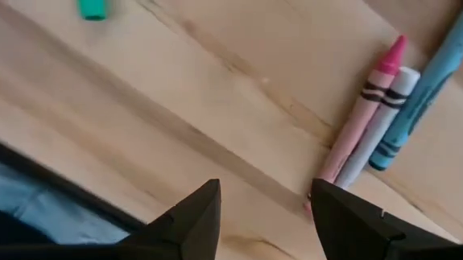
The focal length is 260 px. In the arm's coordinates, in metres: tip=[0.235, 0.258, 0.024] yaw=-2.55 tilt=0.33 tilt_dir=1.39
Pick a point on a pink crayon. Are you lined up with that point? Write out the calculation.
Pink crayon: pixel (361, 121)
Going straight down, the gripper lands at: (280, 147)
Offset right in the image ~ 0.035 m
Offset up in the image ~ 0.021 m
Image right, in the arm's axes = (cos(yaw), sin(yaw)) = (cos(-2.55), sin(-2.55)) = (-0.830, -0.558)
Image up, in the arm's axes = (-sin(yaw), cos(yaw)) = (0.558, -0.830)
Move = offset right * image right + offset up * image up = 0.035 * (-0.830, -0.558) + 0.021 * (0.558, -0.830) = (-0.017, -0.037) m
Goal = tip + move = (0.235, 0.258) + (-0.017, -0.037) = (0.218, 0.221) m
Length of the move = sqrt((-0.017)**2 + (-0.037)**2) = 0.041 m
Lined up (within 0.02 m)? 0.041 >= 0.02, so no
